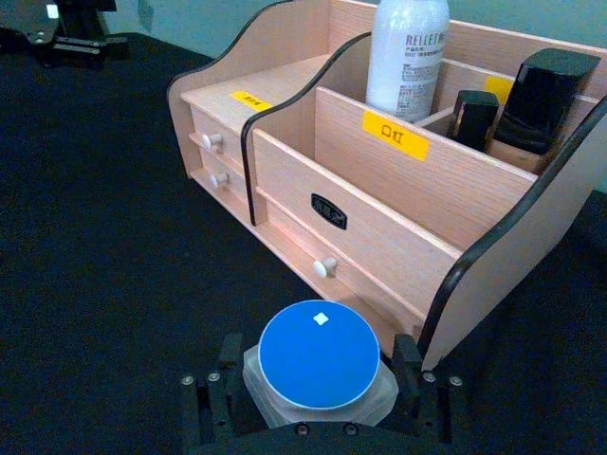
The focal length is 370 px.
(1) Give me the depth of the watermelon frost @ 318,355. (in cm) Answer in JSON.
Solution: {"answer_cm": 16.0}
(2) i need the depth for pixel 411,183
(in cm) Answer in JSON.
Solution: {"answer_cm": 23.5}
(3) In terms of distance to the camera, which is greater: pixel 144,314 or pixel 466,289? Answer in JSON.
Solution: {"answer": "pixel 144,314"}
(4) I want to know how far pixel 51,160 is from the camera. (in cm) Answer in JSON.
Solution: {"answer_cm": 40.0}
(5) which is deeper pixel 179,245 or pixel 167,335
Answer in JSON.
Solution: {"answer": "pixel 179,245"}
(6) Say whether pixel 302,252 is located less than 10 centimetres from the camera that shot this. Answer in JSON.
Solution: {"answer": false}
